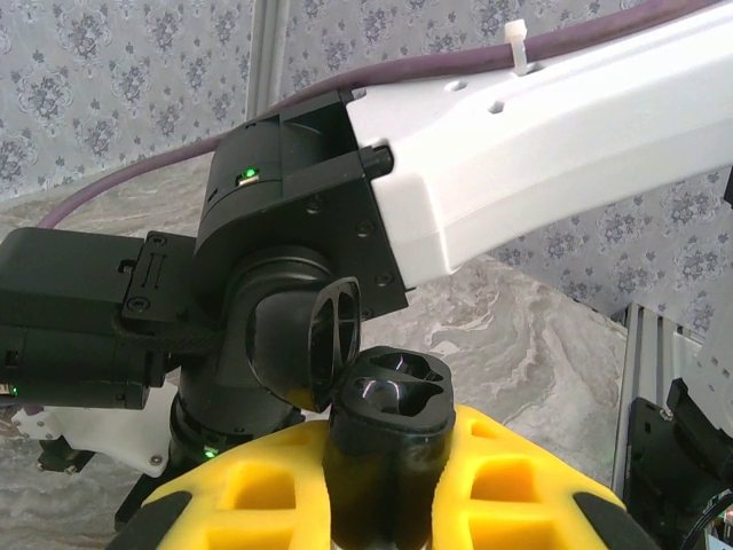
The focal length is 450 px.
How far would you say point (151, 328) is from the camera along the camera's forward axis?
0.148m

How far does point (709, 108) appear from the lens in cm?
13.0

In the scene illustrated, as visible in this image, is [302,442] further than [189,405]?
No

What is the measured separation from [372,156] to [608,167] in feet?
0.246

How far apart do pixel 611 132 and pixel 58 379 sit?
0.204 m

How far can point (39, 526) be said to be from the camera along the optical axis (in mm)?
294

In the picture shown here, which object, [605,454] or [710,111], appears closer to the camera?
[710,111]

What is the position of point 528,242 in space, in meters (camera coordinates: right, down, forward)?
(0.267, -0.053, 0.728)

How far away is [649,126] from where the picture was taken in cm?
13.2

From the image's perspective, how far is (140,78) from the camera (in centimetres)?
61.9

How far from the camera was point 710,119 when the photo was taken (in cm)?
13.2

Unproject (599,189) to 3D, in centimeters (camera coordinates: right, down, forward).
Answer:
(7.5, -2.7, 14.3)

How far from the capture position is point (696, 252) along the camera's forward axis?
0.611 m

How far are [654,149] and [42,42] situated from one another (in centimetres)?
61.4

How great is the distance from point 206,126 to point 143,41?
0.608ft

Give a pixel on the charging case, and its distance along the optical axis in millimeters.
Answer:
[389,401], 75 millimeters

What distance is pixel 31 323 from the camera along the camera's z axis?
0.156 metres

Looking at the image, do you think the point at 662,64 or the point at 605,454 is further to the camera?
the point at 605,454
